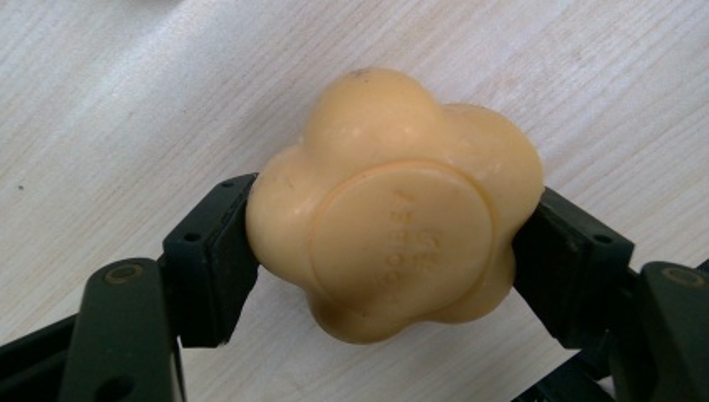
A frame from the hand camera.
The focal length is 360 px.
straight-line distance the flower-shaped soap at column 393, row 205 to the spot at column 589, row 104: 9.5cm.
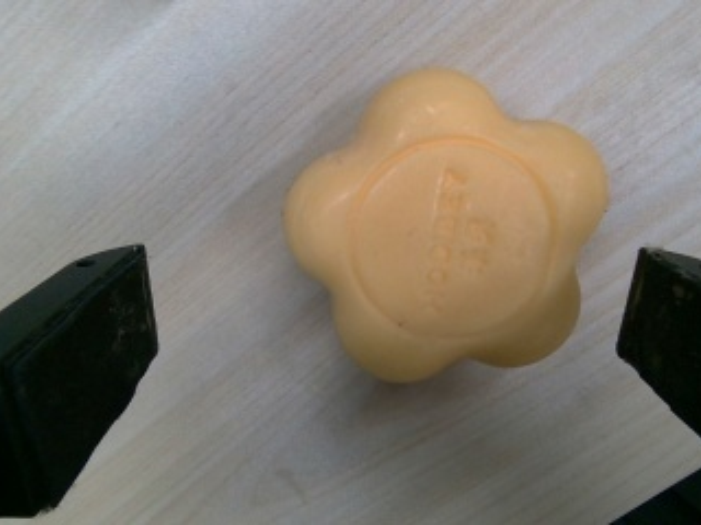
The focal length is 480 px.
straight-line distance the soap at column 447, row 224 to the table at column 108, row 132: 9.4cm.
